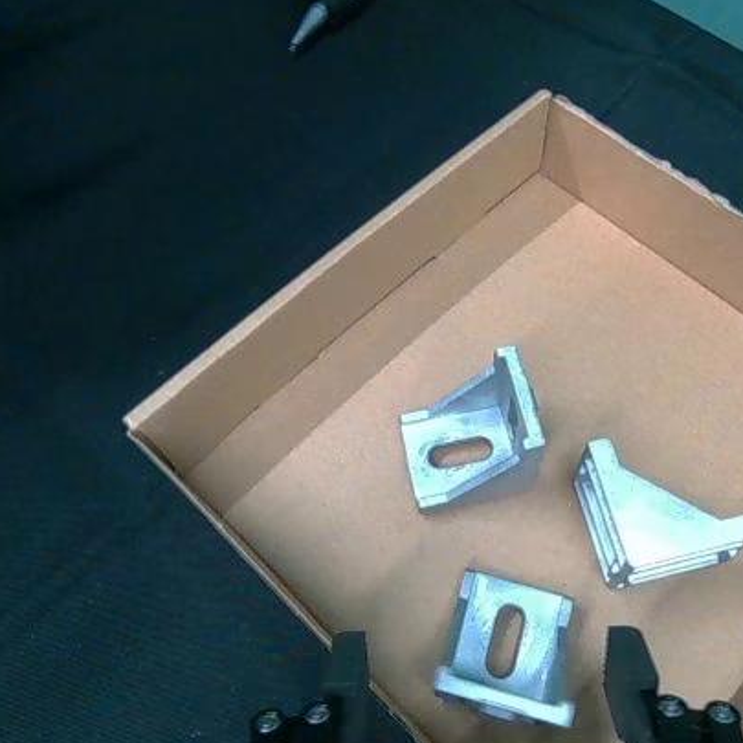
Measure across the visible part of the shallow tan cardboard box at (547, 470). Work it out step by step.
Real size ≈ 20.4 cm
Opposite edges: (390, 704), (726, 206)
Size in pixels = sqrt((726 - 390)^2 + (704 - 206)^2) = 601 px
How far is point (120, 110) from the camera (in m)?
0.328
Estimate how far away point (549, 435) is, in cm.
25.6
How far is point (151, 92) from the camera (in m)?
0.333
